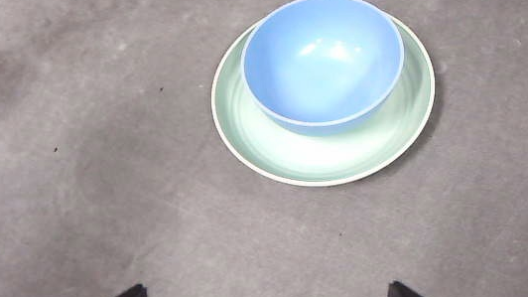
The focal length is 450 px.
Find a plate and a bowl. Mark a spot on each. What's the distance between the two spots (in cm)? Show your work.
Plate: pixel (291, 157), depth ≈ 40.5 cm
Bowl: pixel (322, 60), depth ≈ 44.5 cm
Difference in the image plane ≈ 10.5 cm
Depth difference = 44.5 − 40.5 = 4.0 cm
Distance = √(difference in the image plane² + depth difference²) = √(10.5² + 4.0²) = 11.2 cm
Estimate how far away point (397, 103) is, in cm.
40.9
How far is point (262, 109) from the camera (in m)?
0.370
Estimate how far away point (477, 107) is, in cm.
40.0
